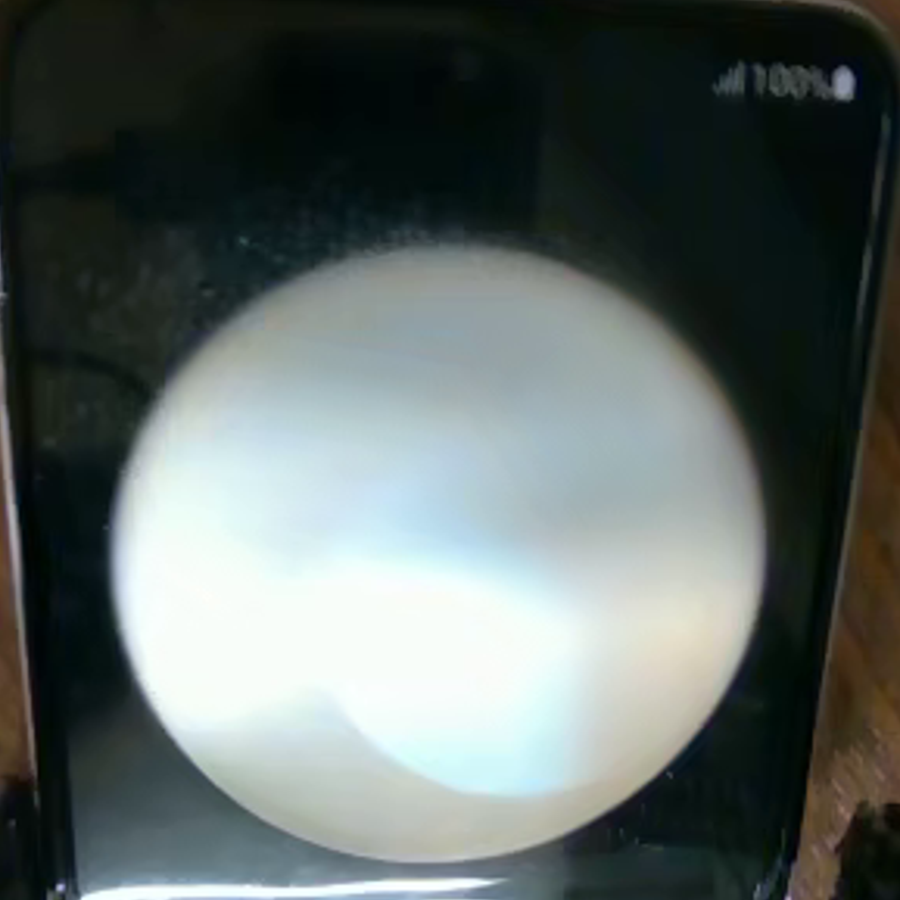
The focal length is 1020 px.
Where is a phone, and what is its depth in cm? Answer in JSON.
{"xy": [266, 123], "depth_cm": 8.0}
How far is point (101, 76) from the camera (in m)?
0.079
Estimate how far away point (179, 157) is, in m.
0.080
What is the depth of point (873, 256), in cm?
9.0
